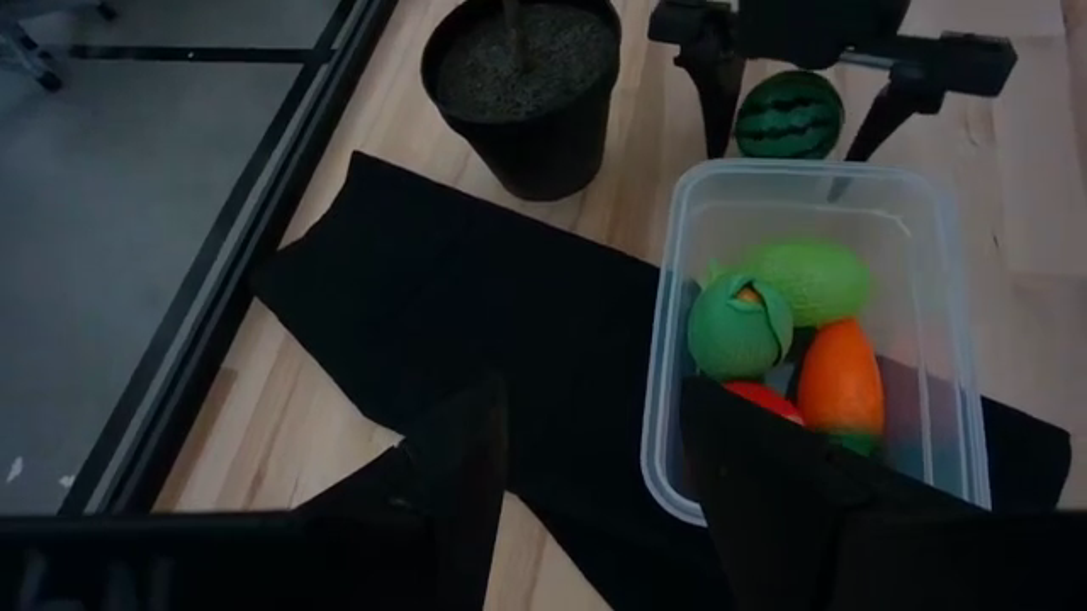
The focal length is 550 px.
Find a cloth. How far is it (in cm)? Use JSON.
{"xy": [428, 289], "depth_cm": 37.7}
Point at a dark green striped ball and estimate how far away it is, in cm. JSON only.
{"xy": [790, 117], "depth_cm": 32.9}
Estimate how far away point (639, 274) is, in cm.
35.2
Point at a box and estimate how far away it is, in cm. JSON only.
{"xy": [749, 204], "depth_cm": 29.5}
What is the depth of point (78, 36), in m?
2.300
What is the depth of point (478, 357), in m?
0.349
